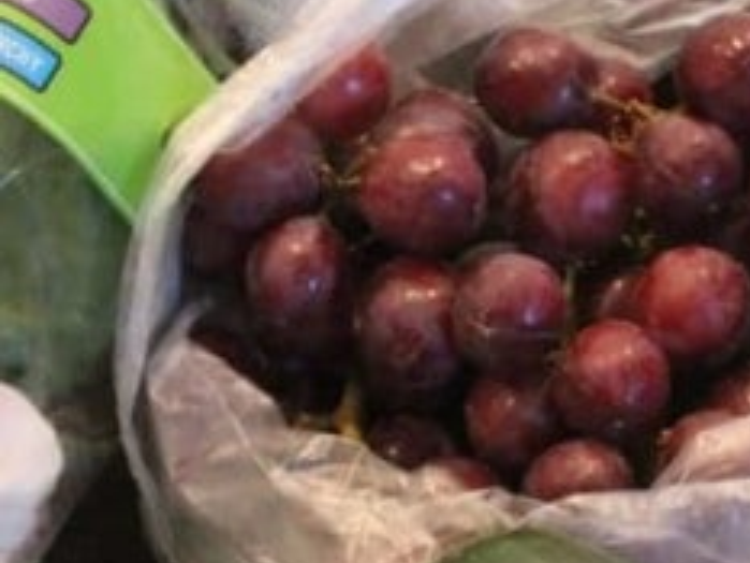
viewer distance to the red grape near (x=300, y=287) = 496 millimeters.
est. distance the dark purple grape near (x=407, y=336) to the grape cluster near (x=609, y=236) = 37 millimeters.
dist the red grape near (x=300, y=287) to point (x=56, y=120) = 46 millimeters.
